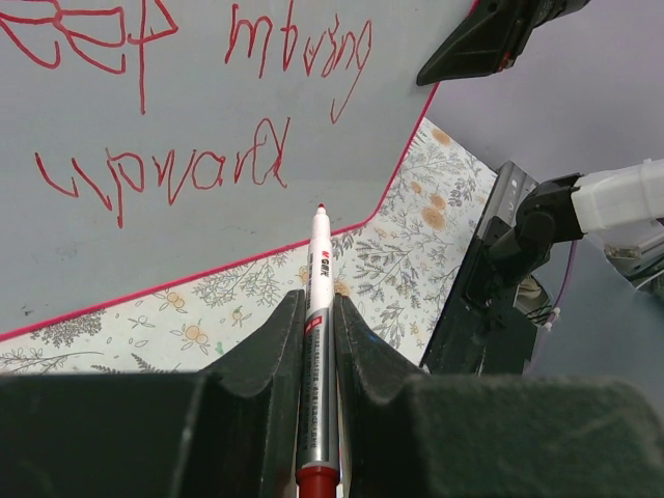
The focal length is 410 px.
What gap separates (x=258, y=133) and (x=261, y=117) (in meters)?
0.01

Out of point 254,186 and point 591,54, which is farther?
point 591,54

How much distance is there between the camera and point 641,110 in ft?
2.09

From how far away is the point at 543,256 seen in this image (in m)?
0.51

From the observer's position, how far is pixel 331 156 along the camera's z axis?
377 millimetres

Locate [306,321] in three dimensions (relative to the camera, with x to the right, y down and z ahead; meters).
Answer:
(-0.005, 0.022, 0.129)

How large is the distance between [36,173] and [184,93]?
9.3 centimetres

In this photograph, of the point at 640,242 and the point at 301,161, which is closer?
the point at 301,161

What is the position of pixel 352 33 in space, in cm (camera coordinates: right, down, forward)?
(2.0, -15.8, 29.1)

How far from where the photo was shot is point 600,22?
0.59 m

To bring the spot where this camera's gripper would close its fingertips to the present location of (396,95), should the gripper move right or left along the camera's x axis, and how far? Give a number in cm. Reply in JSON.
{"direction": "right", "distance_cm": 6.8}

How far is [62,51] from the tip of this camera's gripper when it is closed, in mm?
173

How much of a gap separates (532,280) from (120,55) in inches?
23.35

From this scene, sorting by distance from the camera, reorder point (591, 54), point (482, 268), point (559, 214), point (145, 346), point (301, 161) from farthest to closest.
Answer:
1. point (591, 54)
2. point (482, 268)
3. point (559, 214)
4. point (301, 161)
5. point (145, 346)

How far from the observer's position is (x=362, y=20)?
289 millimetres

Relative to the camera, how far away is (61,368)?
29.1cm

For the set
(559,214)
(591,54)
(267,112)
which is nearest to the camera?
(267,112)

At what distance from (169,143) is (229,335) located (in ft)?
0.57

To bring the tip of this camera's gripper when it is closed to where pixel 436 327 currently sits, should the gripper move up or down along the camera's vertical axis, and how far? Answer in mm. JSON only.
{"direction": "down", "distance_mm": 69}

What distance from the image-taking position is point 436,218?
58.5 centimetres

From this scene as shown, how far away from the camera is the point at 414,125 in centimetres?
42.3

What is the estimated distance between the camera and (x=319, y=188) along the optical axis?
0.40 metres

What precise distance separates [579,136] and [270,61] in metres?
0.65

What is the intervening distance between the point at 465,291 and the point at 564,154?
15.74 inches

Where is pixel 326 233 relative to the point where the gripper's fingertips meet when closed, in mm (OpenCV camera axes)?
(2, -26, 24)

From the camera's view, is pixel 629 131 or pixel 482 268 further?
pixel 629 131

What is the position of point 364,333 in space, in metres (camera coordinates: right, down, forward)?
(0.010, 0.020, 0.101)
